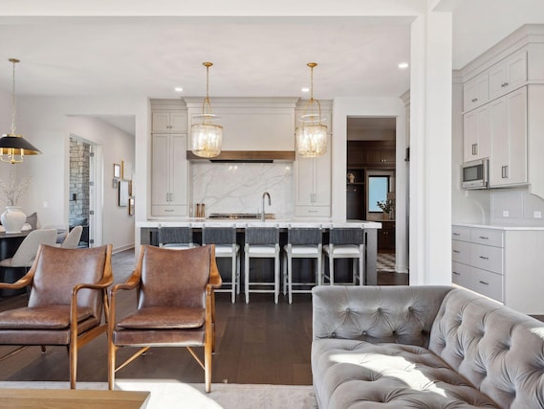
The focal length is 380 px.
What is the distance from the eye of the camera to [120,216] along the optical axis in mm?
9309

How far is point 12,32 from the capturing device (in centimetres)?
412

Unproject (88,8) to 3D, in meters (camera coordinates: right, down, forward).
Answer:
(-1.43, -1.52, 2.97)

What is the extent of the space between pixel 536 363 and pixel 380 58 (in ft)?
14.2

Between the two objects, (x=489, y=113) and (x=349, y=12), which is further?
(x=489, y=113)

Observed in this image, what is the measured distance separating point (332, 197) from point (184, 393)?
4924 millimetres

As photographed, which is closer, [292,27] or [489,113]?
[292,27]

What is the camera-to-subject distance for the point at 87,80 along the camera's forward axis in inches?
228

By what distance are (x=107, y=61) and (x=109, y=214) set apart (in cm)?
436

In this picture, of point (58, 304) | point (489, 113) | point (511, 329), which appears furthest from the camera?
point (489, 113)

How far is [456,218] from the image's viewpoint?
5415 mm

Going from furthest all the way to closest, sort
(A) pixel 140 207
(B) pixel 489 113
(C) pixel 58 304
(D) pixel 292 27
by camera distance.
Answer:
(A) pixel 140 207
(B) pixel 489 113
(D) pixel 292 27
(C) pixel 58 304

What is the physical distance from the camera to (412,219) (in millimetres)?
2949

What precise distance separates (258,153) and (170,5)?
12.2 ft

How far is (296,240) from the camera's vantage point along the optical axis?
4477 mm

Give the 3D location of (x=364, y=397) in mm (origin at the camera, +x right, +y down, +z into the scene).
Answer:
(332, 689, 1382)

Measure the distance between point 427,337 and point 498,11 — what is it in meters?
3.33

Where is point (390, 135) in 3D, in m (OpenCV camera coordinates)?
(3.07, -1.79, 10.02)

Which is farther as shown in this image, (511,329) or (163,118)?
(163,118)

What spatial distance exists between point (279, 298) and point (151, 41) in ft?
11.0

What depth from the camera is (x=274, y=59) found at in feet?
16.2

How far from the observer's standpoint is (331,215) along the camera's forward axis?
678 centimetres

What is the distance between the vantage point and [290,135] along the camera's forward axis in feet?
22.0
